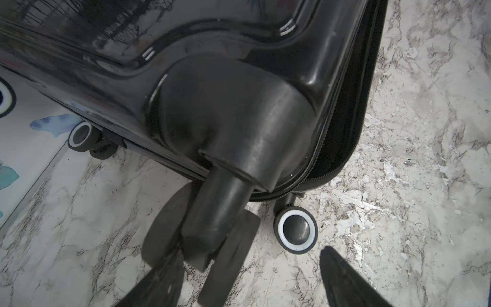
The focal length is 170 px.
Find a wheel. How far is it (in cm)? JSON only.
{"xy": [295, 225], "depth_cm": 23.0}
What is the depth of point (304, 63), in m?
0.070
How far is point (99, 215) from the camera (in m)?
0.296
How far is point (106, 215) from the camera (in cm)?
29.5
